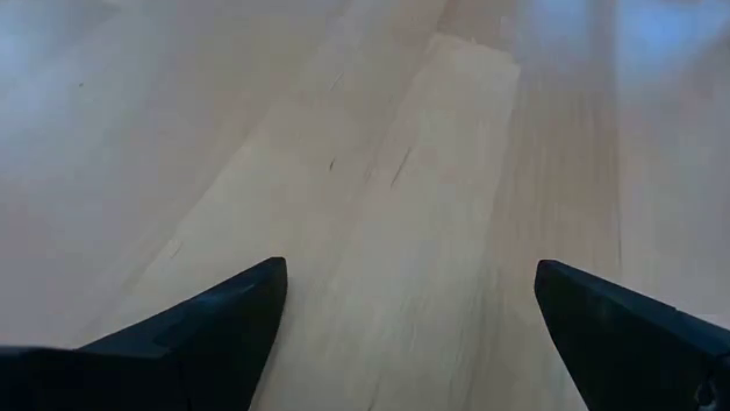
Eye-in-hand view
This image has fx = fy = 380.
depth of the spot at pixel 469,193 ... 138 mm
real distance the spot at pixel 449,185 to the spot at pixel 469,193 ... 8 mm
the spot at pixel 76,299 depth estimate ... 102 mm
closer one (the spot at pixel 449,185, the spot at pixel 512,302) ... The spot at pixel 512,302
which farther the spot at pixel 191,36 or the spot at pixel 521,330 ... The spot at pixel 191,36
estimated 3D distance, the spot at pixel 290,274 to the spot at pixel 76,299 ... 58 mm
the spot at pixel 290,274 distance from viewpoint ... 113 mm
